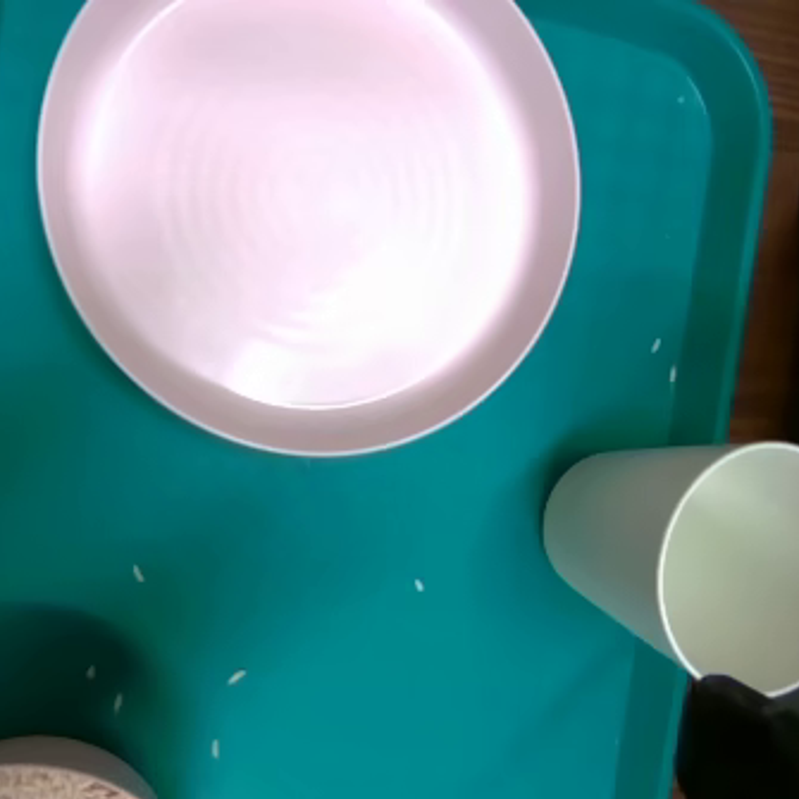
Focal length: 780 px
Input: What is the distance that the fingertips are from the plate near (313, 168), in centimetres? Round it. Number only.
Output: 22
